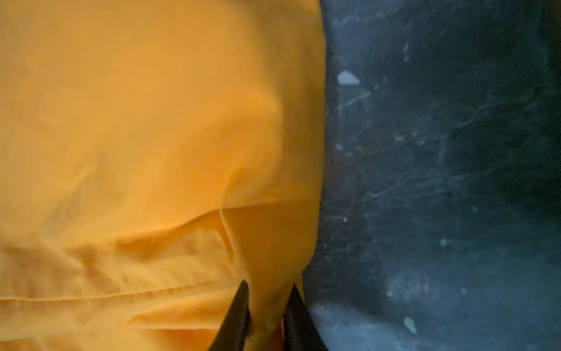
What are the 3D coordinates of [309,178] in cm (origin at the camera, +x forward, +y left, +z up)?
(9.3, -2.0, -0.1)

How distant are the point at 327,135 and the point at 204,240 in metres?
0.08

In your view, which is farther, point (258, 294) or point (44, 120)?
point (44, 120)

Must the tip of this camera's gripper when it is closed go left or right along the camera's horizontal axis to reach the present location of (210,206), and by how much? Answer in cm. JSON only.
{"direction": "left", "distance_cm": 2.9}

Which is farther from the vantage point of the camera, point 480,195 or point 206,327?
point 206,327

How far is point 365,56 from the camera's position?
82 mm

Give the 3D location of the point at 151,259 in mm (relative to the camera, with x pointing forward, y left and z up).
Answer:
(114, 68, -46)

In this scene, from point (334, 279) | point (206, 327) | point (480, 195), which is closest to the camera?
point (480, 195)

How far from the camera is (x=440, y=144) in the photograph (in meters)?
0.08

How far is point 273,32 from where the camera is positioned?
87 mm

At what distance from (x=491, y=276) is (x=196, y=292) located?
0.447ft

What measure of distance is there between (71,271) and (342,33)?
21.4 centimetres

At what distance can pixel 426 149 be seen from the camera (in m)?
0.08

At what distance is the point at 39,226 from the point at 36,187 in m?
0.03

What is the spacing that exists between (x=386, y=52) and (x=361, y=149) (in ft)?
0.12

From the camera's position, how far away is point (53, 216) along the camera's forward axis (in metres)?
0.14

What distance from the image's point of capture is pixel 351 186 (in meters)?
0.09

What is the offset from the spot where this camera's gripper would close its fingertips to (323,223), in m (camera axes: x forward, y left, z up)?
(0.001, -0.028, 0.029)

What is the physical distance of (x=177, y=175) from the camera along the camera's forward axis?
4.07 inches

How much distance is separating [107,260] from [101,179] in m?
0.05

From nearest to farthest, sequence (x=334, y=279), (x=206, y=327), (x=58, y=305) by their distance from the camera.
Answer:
(x=334, y=279) < (x=206, y=327) < (x=58, y=305)

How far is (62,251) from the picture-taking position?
13.8cm

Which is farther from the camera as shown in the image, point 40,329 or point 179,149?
point 40,329

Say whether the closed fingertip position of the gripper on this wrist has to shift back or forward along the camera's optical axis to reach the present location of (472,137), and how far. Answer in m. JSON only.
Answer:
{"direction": "back", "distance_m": 0.021}

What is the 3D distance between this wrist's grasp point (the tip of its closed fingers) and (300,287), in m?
0.02

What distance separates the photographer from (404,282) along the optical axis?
0.09 metres

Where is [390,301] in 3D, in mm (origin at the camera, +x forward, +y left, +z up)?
(89, -56, -54)
